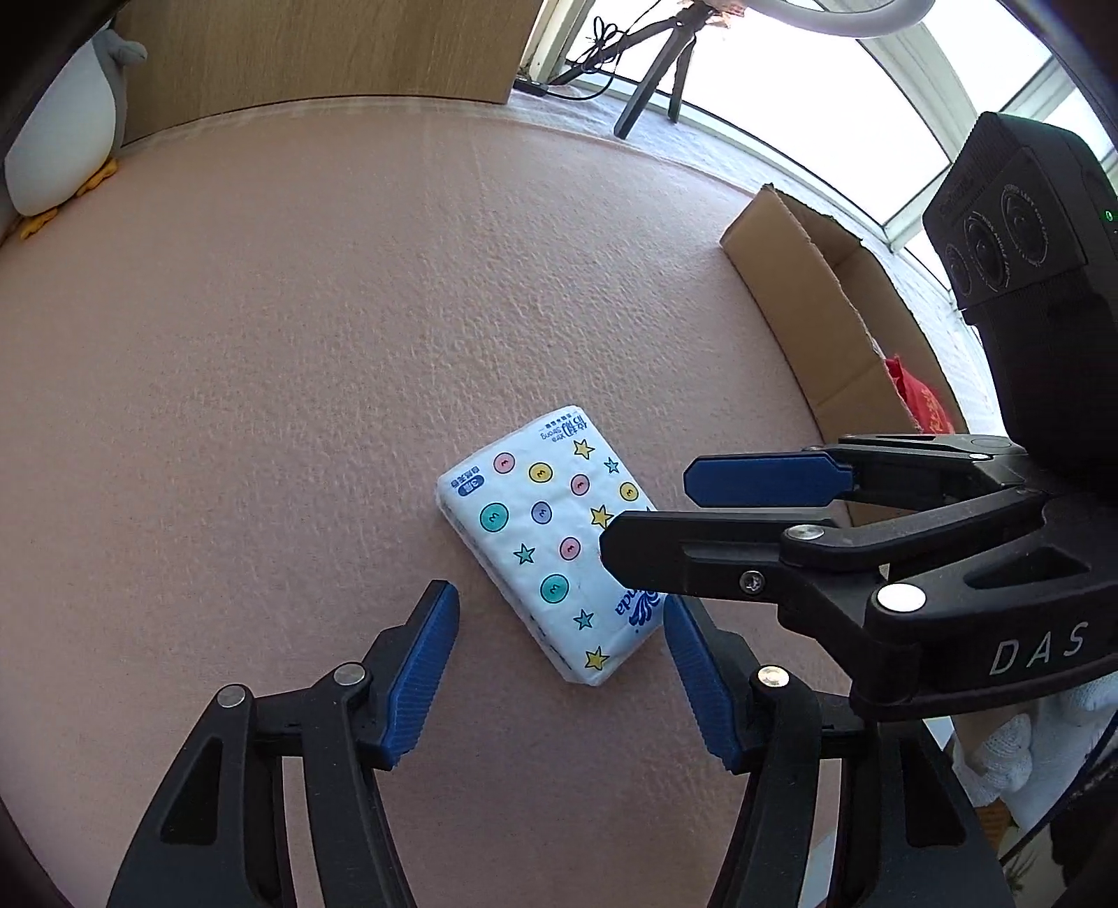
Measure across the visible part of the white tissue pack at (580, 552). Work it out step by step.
Physical span ~ 7.3 cm
Edge pixels: (498, 440), (644, 641)
Span in pixels = sqrt((644 - 498)**2 + (641 - 440)**2) = 248 px
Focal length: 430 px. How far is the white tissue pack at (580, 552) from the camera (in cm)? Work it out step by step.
Depth = focal length * physical span / span in pixels = 430 * 7.3 / 248 = 12.7 cm
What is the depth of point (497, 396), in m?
0.161
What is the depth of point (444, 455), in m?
0.145
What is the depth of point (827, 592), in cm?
6.0
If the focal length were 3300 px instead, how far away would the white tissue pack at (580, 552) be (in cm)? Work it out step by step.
Depth = focal length * physical span / span in pixels = 3300 * 7.3 / 248 = 97.1 cm
